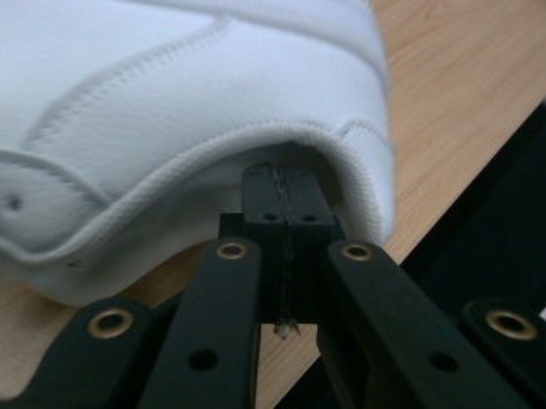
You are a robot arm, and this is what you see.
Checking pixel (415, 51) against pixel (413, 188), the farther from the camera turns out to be pixel (415, 51).
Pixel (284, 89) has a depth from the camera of 10.3 cm.
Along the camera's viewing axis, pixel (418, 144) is 22.1 cm out.
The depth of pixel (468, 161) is 22.2 cm.
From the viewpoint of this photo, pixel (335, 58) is 12.0 cm away.
